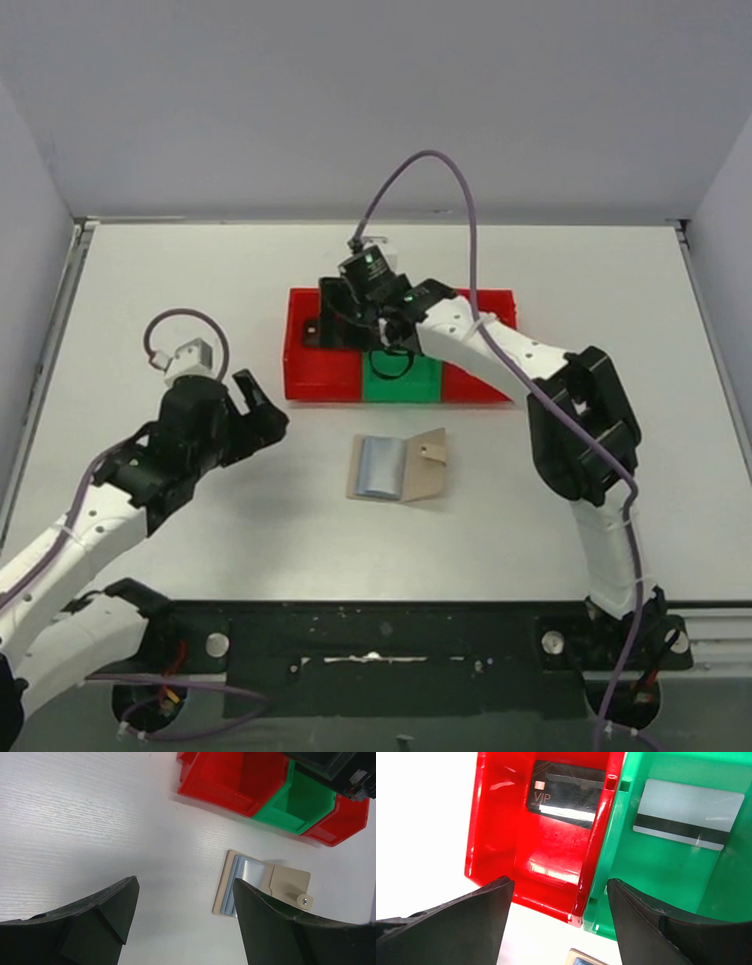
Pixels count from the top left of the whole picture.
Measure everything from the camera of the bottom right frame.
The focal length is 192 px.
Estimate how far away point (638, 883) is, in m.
0.21
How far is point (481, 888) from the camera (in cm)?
11.2
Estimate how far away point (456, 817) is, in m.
0.27
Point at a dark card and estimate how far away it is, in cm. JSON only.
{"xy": [566, 792], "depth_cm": 21.2}
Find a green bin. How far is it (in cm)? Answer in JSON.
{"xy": [650, 867], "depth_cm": 20.6}
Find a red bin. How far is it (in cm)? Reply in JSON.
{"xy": [553, 854], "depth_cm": 22.9}
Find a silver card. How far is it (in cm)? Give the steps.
Pixel: (688, 812)
Endpoints: (681, 842), (694, 785)
Size in the image = √((694 - 681)² + (842 - 785)²) = 58 px
Physical size ≈ 5.5 cm
Depth = focal length × physical size / size in the image = 192 × 5.5 / 58 = 18.2 cm
